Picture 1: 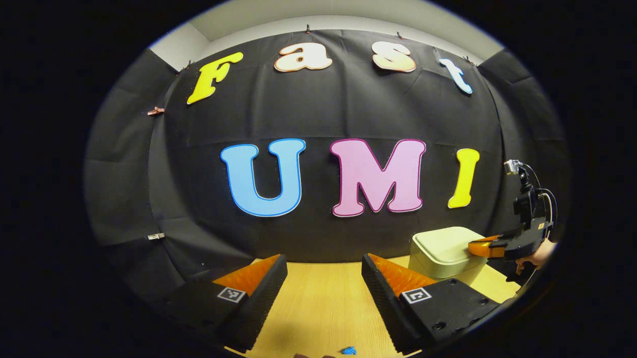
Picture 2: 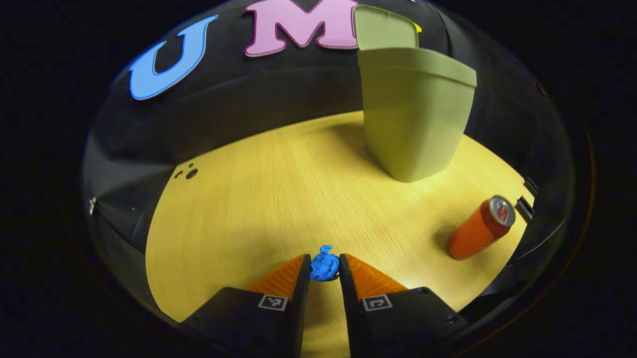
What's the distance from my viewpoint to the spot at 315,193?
About 12 inches.

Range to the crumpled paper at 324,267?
Roughly 5 inches from the viewpoint.

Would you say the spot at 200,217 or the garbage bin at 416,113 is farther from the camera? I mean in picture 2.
The spot at 200,217 is deeper.

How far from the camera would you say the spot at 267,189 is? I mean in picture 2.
About 13 inches from the camera.

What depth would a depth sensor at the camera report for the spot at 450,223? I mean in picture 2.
The depth is 8 inches.

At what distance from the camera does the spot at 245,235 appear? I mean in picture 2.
Close to 9 inches.

